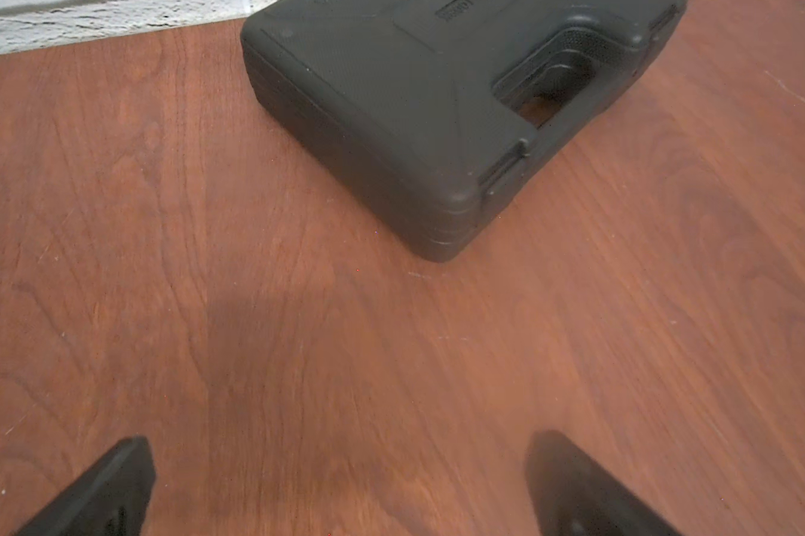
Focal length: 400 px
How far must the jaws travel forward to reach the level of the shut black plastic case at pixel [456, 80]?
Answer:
The forward distance from the fingertips along the gripper's axis to the shut black plastic case at pixel [456, 80] is 16.6 cm.
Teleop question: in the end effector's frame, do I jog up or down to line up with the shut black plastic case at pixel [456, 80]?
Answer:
In the gripper frame, pointing straight at the shut black plastic case at pixel [456, 80] requires the gripper to move up.
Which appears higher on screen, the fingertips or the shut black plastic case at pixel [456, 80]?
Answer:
The shut black plastic case at pixel [456, 80] is higher in the frame.
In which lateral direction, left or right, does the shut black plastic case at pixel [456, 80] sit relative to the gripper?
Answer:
To center on the shut black plastic case at pixel [456, 80], the arm must translate right.
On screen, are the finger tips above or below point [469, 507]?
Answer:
The finger tips appear above point [469, 507] in the photo.
